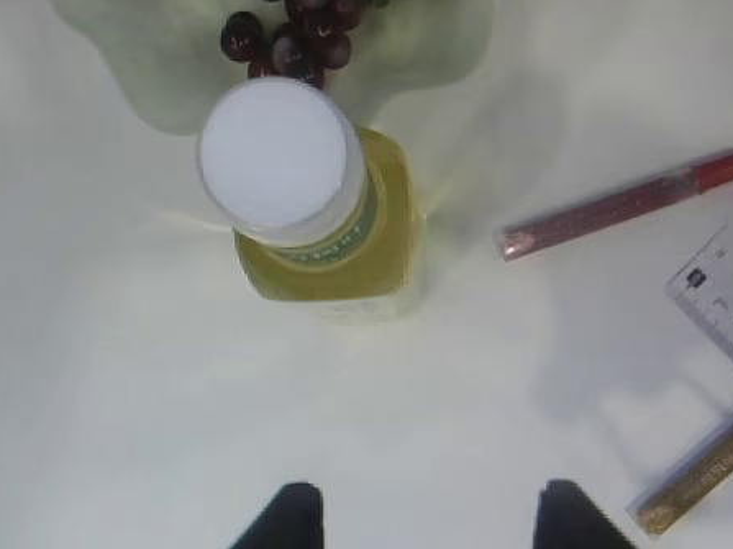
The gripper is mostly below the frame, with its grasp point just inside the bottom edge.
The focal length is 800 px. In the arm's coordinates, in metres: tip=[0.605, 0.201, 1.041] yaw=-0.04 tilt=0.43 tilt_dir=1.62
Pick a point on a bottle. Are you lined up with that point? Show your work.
Bottle: at (312, 192)
Where the gripper would land: (442, 425)
Gap right in the picture ≈ -0.032 m
Gap up in the picture ≈ 0.069 m
Picture right, in the arm's axes = (cos(yaw), sin(yaw)) = (cos(-0.04), sin(-0.04)) = (0.999, -0.040)
Picture up, in the arm's axes = (-sin(yaw), cos(yaw)) = (0.040, 0.999)
Move = gap right · picture right + gap up · picture up = -0.032 · (0.999, -0.040) + 0.069 · (0.040, 0.999) = (-0.029, 0.070) m
Target = tip + move = (0.605, 0.201) + (-0.029, 0.070) = (0.576, 0.271) m
Distance to move = √((-0.029)² + 0.070²) = 0.076 m
Lined up (within 0.02 m)? 0.076 ≥ 0.02, so no
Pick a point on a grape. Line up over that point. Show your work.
Grape: at (243, 31)
Where the gripper would land: (442, 425)
Gap right in the picture ≈ -0.095 m
Gap up in the picture ≈ 0.184 m
Picture right, in the arm's axes = (cos(yaw), sin(yaw)) = (cos(-0.04), sin(-0.04)) = (0.999, -0.040)
Picture up, in the arm's axes = (-sin(yaw), cos(yaw)) = (0.040, 0.999)
Move = gap right · picture right + gap up · picture up = -0.095 · (0.999, -0.040) + 0.184 · (0.040, 0.999) = (-0.088, 0.188) m
Target = tip + move = (0.605, 0.201) + (-0.088, 0.188) = (0.517, 0.389) m
Distance to move = √((-0.088)² + 0.188²) = 0.208 m
Lined up to begin with (within 0.02 m)? 0.208 ≥ 0.02, so no
